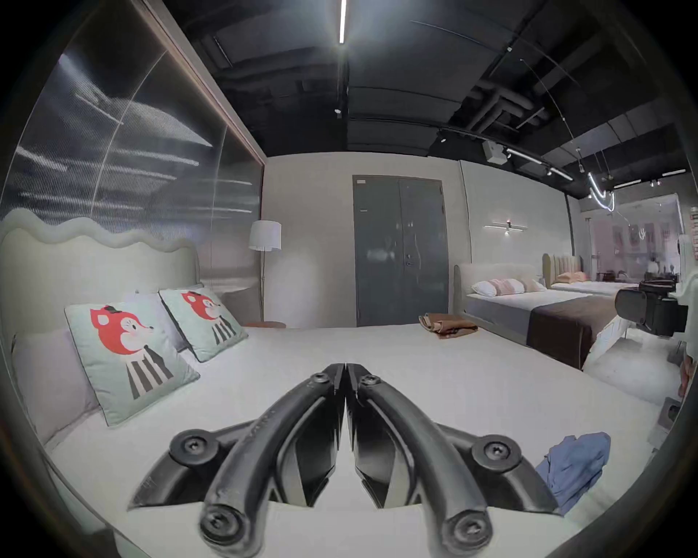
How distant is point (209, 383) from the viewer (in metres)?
0.549

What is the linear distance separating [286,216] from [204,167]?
1533 mm

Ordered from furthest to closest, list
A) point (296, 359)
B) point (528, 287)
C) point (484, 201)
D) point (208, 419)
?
point (484, 201) → point (528, 287) → point (296, 359) → point (208, 419)

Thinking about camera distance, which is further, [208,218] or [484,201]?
[484,201]

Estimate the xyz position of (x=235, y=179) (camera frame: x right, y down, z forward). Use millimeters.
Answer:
(-1344, -1171, 2020)

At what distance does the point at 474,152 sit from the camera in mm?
2995

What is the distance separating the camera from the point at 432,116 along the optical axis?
1.949 m

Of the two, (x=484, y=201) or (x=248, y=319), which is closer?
(x=248, y=319)

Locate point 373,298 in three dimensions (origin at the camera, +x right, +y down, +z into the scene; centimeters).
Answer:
(35.0, 29.1, 298.8)

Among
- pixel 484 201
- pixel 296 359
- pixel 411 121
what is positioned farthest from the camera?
pixel 484 201

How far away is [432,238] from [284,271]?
7.459 ft

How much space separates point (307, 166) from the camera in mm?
2881

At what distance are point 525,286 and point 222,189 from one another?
427.4cm

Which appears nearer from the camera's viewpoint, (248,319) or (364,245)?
(248,319)

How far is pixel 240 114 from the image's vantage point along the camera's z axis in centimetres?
252.1

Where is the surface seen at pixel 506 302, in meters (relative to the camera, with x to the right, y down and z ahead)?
(1.812, 0.277, 1.941)

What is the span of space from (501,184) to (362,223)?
9.611 ft

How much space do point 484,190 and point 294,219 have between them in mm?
3309

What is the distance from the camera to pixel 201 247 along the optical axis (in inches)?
57.77

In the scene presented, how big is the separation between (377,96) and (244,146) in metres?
1.758

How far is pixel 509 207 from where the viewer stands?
9.937 feet

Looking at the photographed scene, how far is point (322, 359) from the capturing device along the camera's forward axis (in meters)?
0.833

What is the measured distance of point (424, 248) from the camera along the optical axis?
300.4 cm
